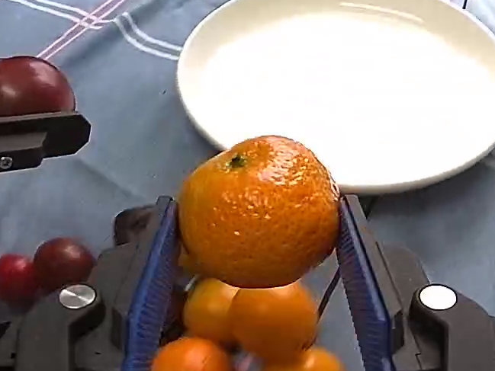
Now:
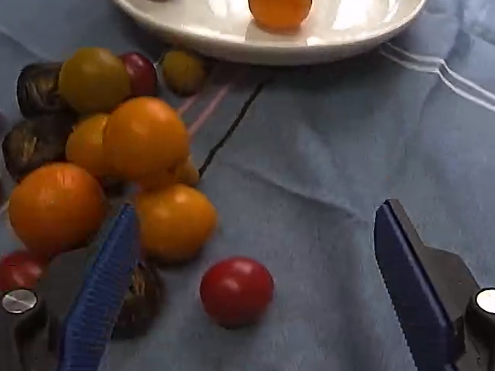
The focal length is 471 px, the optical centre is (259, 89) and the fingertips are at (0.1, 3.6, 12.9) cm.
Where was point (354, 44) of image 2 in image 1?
[459, 170]
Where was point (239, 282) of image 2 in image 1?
out of view
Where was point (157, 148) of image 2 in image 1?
[283, 322]
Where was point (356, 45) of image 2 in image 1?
[461, 169]
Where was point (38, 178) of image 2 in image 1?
[170, 361]
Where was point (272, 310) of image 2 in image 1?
out of view
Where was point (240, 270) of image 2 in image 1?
out of view
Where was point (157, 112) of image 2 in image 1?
[282, 292]
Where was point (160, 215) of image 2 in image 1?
out of view
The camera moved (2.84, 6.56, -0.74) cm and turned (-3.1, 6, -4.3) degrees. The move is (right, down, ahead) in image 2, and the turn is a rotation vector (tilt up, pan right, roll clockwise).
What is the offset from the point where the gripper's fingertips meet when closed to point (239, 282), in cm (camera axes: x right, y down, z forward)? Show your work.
Match in image 1: out of view, so can't triangulate
Depth ~ 17.5 cm
Right of the camera ~ -0.8 cm
Down from the camera ~ 7.6 cm
Offset = (right, down, depth) - fingertips = (-0.8, 7.6, 17.5) - (0.1, 3.6, 12.9) = (-0.9, 4.0, 4.6) cm
Between the fingers? no
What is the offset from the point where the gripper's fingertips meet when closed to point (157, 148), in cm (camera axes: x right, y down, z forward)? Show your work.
Match in image 1: (283, 322)
Lens distortion: too large to triangulate
Depth ~ 18.9 cm
Right of the camera = (x - centre x) * depth / focal length = (157 - 259) * 18.9 / 471 = -4.1 cm
Down from the camera = (y - centre y) * depth / focal length = (148 - 89) * 18.9 / 471 = 2.4 cm
Offset = (right, down, depth) - fingertips = (-4.1, 2.4, 18.9) - (0.1, 3.6, 12.9) = (-4.2, -1.2, 6.0) cm
Between the fingers? no
